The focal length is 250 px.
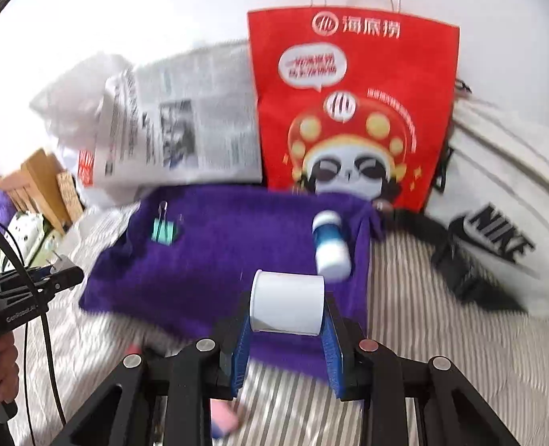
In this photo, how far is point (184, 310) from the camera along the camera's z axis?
0.819 feet

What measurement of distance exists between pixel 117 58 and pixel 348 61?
458 millimetres

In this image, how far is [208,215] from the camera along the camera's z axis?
359 mm

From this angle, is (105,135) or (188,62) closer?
(188,62)

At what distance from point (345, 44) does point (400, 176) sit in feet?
0.57

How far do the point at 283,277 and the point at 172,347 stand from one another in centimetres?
19.3

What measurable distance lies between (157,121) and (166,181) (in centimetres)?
9.6

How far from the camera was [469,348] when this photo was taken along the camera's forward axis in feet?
0.56

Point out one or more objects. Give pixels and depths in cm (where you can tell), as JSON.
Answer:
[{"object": "white cylinder", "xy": [288, 303], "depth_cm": 9.8}, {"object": "red paper bag", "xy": [356, 109], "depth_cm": 24.3}, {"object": "striped bedsheet", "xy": [461, 344], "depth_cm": 17.8}, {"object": "white Nike bag", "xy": [522, 220]}]

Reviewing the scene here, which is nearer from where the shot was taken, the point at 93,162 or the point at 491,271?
the point at 491,271

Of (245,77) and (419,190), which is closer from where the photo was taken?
(245,77)

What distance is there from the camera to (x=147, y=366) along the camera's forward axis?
2.45 inches

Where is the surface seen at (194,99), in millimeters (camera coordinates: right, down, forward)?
(-110, -167, 290)

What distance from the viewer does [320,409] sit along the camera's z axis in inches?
6.44

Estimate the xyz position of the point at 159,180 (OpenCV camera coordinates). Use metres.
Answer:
(-0.175, -0.067, 0.342)

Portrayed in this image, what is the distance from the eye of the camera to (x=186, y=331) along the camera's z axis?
201 mm

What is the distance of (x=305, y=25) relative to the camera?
19.4 centimetres

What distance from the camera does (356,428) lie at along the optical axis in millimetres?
145
